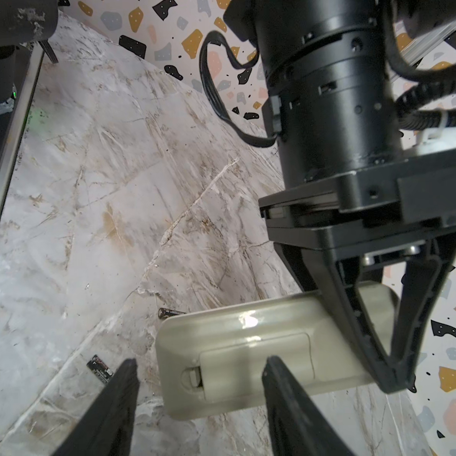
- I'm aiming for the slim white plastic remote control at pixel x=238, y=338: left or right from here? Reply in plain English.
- With respect to the fingers, the slim white plastic remote control at pixel x=238, y=338 is located on the right.
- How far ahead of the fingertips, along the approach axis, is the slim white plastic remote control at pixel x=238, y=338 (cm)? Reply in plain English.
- The axial distance from the jaws to the slim white plastic remote control at pixel x=238, y=338 is 3.0 cm.
